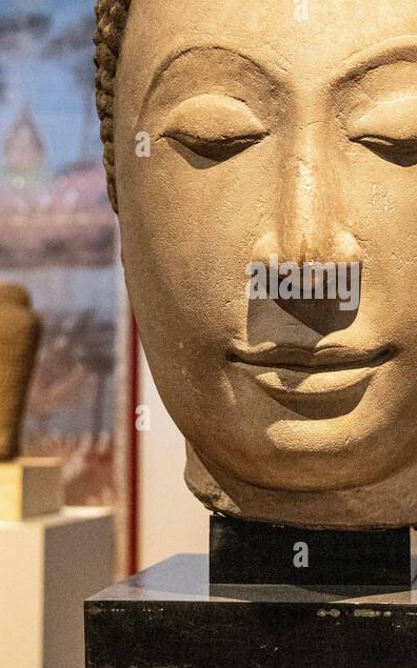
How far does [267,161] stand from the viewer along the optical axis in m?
2.26

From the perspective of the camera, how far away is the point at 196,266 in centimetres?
231

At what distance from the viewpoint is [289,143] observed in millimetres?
2228

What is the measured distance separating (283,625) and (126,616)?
10.5 inches

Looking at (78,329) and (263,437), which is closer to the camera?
(263,437)

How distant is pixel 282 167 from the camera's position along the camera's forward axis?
7.30ft

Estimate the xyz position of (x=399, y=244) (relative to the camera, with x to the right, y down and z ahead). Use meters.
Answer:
(0.31, -0.15, 2.23)

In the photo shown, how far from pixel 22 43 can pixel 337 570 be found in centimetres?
458

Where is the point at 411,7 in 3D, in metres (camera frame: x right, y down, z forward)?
(0.33, -0.53, 2.26)

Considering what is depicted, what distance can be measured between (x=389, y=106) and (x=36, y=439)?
4458 mm

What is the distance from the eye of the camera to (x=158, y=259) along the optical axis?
2.37 metres

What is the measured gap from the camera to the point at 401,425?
7.62 feet

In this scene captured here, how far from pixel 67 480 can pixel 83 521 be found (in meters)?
1.59

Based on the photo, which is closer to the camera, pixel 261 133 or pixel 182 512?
pixel 261 133

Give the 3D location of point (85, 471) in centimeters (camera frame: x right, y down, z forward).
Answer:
(-56, 63, 639)

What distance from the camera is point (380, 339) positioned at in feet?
7.36

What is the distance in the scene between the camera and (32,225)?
6471mm

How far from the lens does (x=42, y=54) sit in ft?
21.4

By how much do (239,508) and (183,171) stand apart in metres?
0.61

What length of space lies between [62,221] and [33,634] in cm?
258

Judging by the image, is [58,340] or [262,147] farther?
[58,340]
